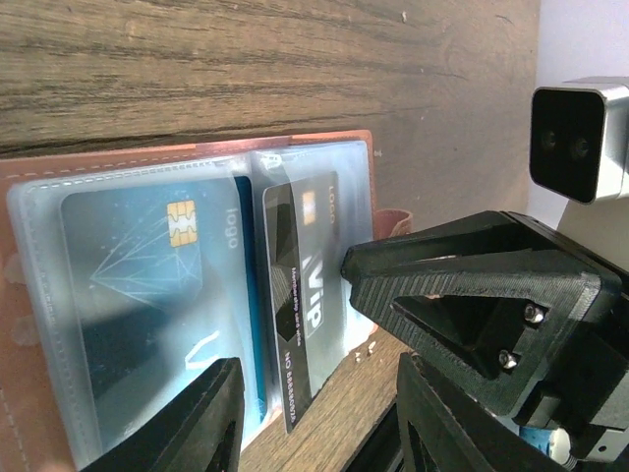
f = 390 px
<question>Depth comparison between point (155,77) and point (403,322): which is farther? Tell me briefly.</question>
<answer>From the camera's viewpoint, the farther of point (155,77) and point (403,322) is point (403,322).</answer>
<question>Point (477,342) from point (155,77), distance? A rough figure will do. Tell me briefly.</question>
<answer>The direct distance between point (477,342) and point (155,77) works out to 149 millimetres.</answer>
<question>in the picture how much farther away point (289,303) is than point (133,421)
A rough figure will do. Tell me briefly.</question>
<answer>Point (289,303) is more remote from the camera than point (133,421) by 42 millimetres.</answer>
